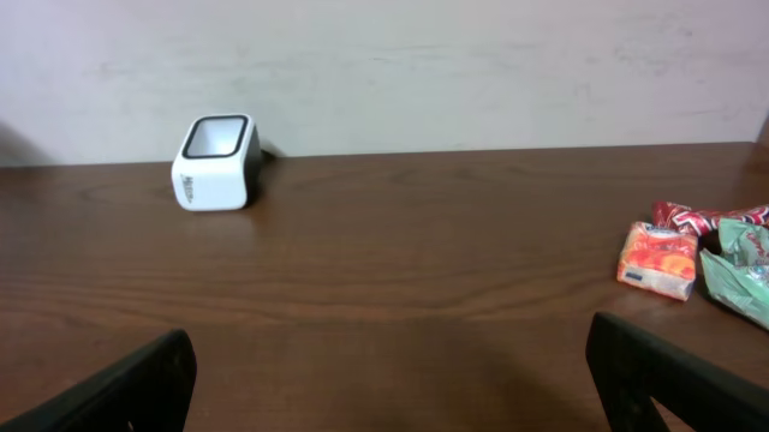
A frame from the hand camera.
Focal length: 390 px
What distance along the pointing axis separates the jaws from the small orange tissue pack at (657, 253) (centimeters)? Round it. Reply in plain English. Counting only the direction the gripper points, the small orange tissue pack at (657, 253) is ahead of the jaw tips by 22 cm.
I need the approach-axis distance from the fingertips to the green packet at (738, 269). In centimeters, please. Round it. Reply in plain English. Only counting the approach direction, the green packet at (738, 269) is forward of the fingertip plane by 18 cm.
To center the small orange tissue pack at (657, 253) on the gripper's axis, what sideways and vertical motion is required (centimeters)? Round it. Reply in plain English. The in-plane displacement from the gripper axis to the small orange tissue pack at (657, 253) amounts to 24 cm right and 10 cm down.
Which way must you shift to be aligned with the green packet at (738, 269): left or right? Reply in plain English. Relative to the gripper, the green packet at (738, 269) is on the right.
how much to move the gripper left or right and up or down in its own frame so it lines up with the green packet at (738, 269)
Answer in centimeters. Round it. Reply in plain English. In the tool frame, pointing the fingers straight at the green packet at (738, 269) calls for a shift of 27 cm right and 9 cm down.
